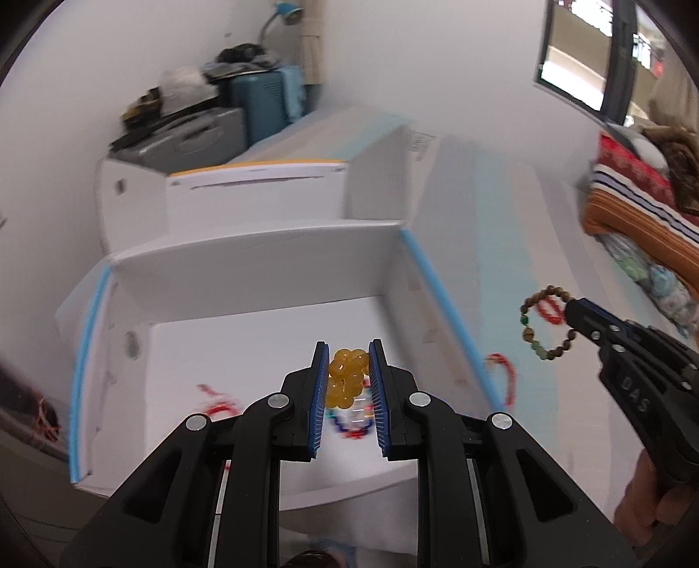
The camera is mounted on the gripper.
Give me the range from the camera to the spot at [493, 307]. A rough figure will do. 39 centimeters
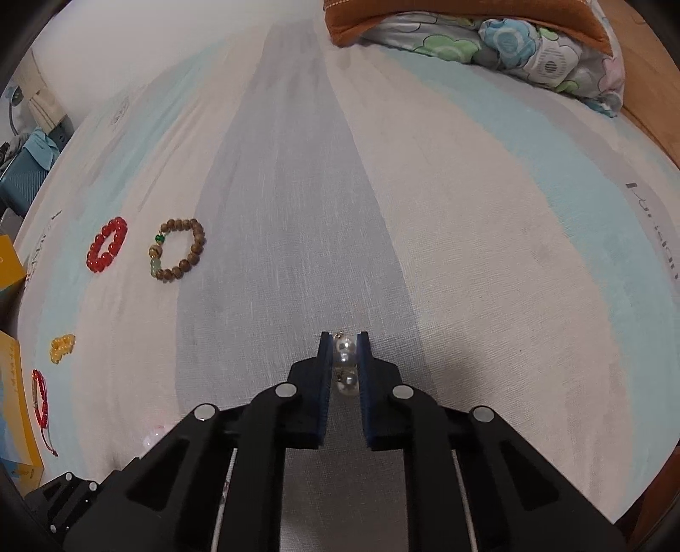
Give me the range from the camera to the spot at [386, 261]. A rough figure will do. 16 centimeters
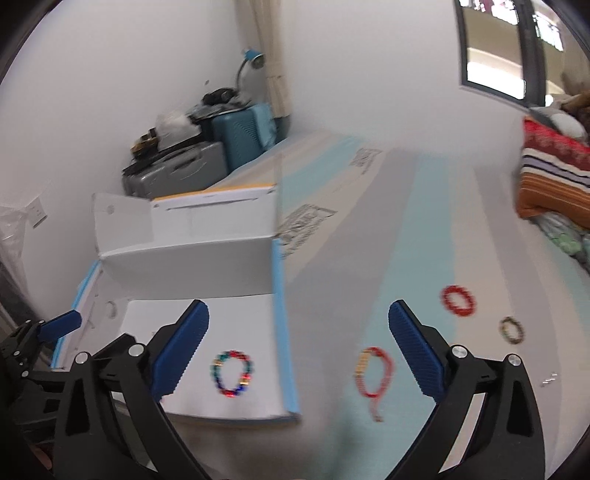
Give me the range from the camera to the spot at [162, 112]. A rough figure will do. 81 centimeters
